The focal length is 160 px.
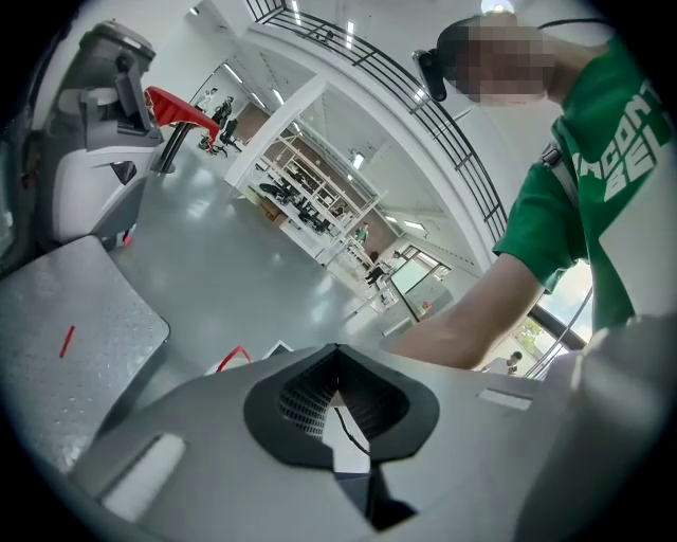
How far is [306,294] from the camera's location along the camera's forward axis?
1858 mm

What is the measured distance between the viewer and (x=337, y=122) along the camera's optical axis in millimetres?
3312

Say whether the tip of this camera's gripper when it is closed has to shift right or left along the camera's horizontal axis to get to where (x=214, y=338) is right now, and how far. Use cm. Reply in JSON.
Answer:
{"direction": "left", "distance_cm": 70.4}

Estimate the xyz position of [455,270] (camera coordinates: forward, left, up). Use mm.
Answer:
(4136, -3496, -37)

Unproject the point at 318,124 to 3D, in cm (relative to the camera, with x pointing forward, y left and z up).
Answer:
(400.6, 58.5, 456.2)

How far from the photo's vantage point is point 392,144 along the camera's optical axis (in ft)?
7.109

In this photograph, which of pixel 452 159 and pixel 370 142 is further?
pixel 370 142

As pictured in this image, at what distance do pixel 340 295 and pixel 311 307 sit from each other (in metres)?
0.938

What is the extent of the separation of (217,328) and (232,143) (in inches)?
247.06

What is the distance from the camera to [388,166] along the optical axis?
3540mm

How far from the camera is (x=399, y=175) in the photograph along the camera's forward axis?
350.0 centimetres

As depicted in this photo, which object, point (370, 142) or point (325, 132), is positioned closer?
point (370, 142)

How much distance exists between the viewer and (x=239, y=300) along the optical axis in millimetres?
1069

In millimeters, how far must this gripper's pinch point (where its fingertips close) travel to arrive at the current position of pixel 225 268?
1401

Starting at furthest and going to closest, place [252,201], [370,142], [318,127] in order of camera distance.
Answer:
[318,127], [370,142], [252,201]

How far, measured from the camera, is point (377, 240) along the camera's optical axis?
23.003ft

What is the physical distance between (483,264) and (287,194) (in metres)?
4.316

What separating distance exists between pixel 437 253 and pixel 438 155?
3951 mm

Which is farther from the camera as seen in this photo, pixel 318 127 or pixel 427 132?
pixel 318 127

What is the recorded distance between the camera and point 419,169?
220.1 centimetres

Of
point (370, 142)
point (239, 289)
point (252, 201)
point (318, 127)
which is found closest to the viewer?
point (239, 289)

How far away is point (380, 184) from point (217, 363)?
19.432ft

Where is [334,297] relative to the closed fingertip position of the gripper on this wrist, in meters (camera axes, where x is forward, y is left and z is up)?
(2.292, 0.050, -0.384)

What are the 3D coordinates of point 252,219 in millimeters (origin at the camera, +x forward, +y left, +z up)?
(2149, 1258, 733)

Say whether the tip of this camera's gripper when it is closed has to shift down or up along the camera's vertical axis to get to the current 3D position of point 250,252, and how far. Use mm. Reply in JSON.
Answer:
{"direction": "up", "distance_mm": 232}

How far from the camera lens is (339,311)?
2183 mm

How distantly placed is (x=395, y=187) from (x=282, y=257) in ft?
13.134
